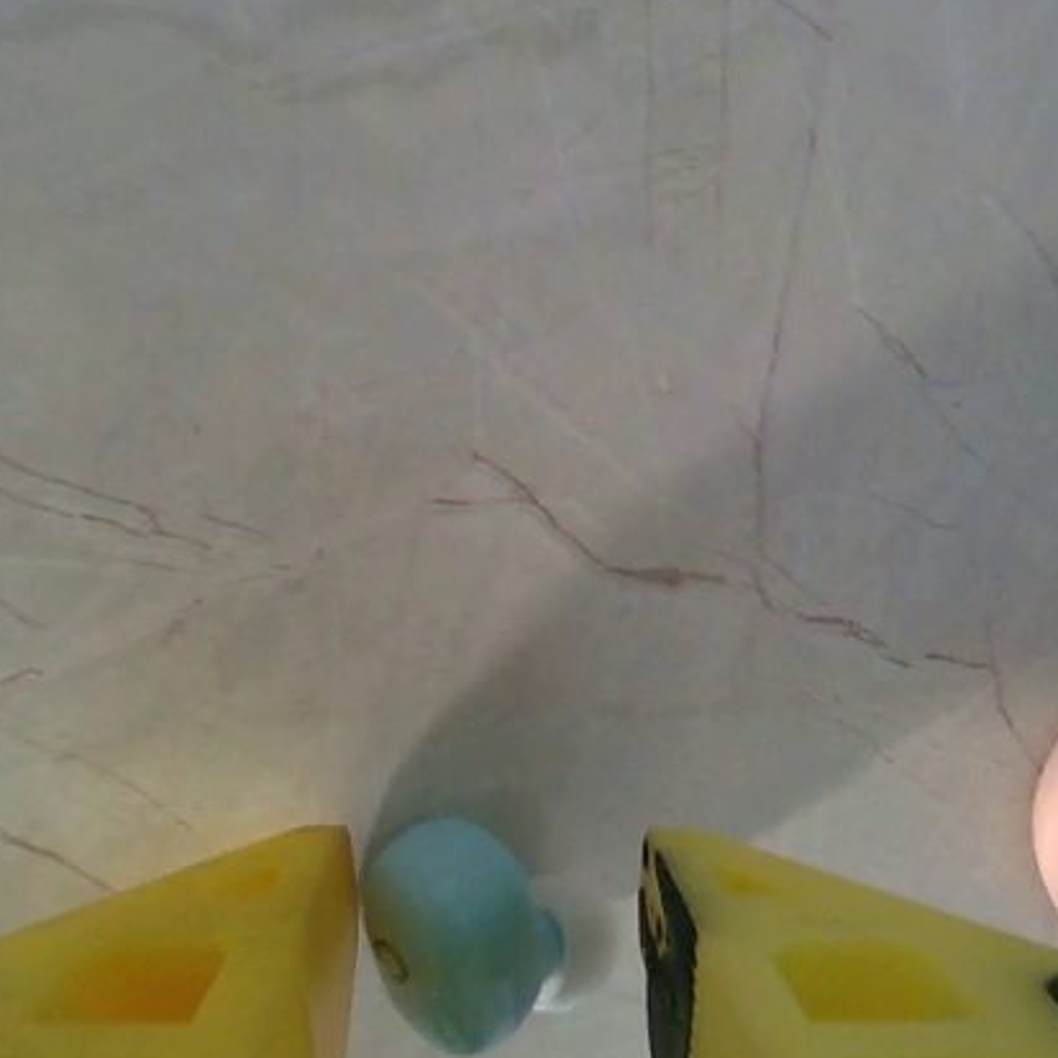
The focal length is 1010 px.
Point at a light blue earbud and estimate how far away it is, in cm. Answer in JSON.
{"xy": [462, 938], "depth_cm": 8.5}
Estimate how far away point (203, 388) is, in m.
0.08
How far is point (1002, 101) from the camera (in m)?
0.09
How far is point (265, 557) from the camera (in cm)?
8.3
